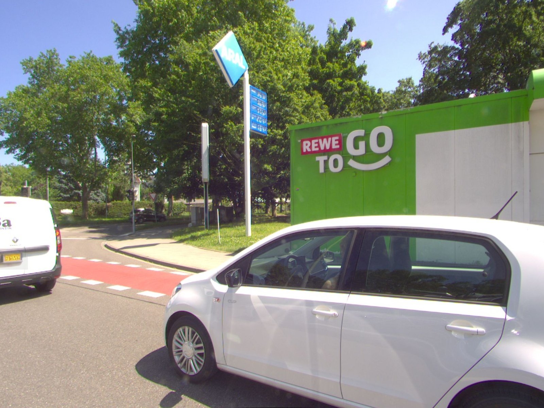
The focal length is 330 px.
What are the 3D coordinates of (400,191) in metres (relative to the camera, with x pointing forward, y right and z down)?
(8.57, 3.31, -0.32)

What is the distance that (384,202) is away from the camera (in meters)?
8.80

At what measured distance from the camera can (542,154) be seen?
23.7 feet

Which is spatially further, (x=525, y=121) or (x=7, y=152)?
(x=7, y=152)

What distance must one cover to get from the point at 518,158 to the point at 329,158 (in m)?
4.39

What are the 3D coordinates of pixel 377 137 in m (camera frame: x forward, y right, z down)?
(8.81, 2.78, -1.67)

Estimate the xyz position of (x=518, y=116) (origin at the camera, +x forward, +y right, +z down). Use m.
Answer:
(7.28, 5.37, -1.82)

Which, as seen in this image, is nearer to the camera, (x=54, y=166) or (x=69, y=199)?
(x=54, y=166)

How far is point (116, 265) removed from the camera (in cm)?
969

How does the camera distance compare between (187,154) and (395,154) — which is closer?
(395,154)

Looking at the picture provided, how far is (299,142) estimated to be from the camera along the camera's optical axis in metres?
10.2

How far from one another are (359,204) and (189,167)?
15.9 m

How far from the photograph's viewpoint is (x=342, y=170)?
9.37 m

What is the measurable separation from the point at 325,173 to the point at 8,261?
24.5ft

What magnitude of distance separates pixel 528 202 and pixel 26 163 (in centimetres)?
4844

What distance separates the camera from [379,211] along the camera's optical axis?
887cm

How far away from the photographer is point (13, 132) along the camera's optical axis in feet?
118

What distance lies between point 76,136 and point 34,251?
4110 cm

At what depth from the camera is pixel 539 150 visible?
23.8 ft

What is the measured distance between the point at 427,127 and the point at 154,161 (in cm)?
4574

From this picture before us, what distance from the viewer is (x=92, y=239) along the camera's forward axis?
62.4 feet

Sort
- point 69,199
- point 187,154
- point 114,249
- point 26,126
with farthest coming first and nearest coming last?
point 69,199
point 26,126
point 187,154
point 114,249

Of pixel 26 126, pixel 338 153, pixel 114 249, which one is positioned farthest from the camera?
pixel 26 126
